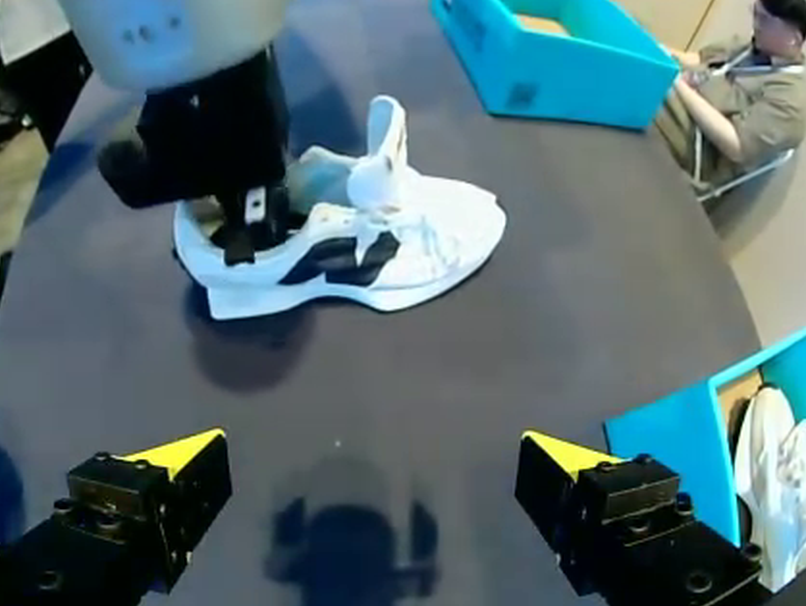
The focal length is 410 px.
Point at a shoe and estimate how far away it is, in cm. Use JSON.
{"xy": [392, 236], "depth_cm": 32.1}
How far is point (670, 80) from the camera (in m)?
0.430
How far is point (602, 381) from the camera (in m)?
0.345
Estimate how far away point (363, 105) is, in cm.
49.1
